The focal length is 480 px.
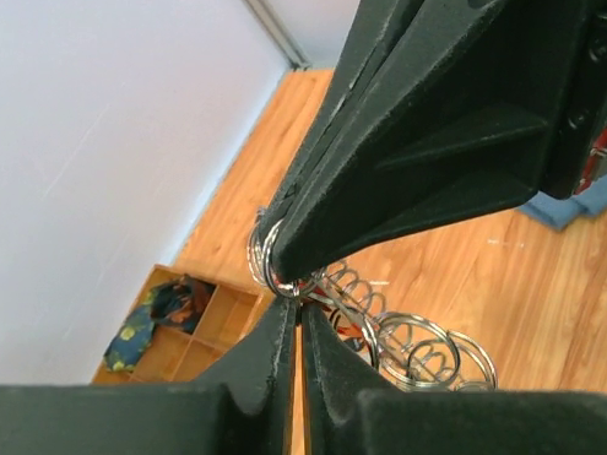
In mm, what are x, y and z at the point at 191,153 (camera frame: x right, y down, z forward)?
(-205, -134, 884)

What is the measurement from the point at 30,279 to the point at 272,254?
0.723 metres

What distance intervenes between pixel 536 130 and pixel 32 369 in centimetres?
81.6

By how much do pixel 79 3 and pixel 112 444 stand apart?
2.713 ft

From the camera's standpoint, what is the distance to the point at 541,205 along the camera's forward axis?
0.520 metres

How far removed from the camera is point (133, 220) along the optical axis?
2.686 ft

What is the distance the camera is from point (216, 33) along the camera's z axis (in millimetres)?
887

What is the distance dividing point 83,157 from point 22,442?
79.6 cm

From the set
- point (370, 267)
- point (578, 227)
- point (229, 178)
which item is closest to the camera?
point (578, 227)

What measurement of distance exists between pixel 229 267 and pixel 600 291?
0.510 metres

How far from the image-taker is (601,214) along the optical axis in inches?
19.57

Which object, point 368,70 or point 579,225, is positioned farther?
point 579,225

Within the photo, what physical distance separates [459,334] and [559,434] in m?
0.506

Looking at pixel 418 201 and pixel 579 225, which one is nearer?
pixel 418 201

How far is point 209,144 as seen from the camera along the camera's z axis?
90.8 cm

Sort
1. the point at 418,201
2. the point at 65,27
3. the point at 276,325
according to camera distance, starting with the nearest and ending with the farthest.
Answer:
1. the point at 276,325
2. the point at 418,201
3. the point at 65,27

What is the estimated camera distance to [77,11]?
2.341 feet

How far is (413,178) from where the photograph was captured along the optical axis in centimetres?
12.8

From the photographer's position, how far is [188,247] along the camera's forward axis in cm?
85.9

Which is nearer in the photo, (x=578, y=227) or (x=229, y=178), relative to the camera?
(x=578, y=227)

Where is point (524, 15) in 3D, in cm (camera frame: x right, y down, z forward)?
(5.1, -4.9, 11.1)

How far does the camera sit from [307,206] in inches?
4.54

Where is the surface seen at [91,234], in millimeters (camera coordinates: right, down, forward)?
(-344, 12, 771)
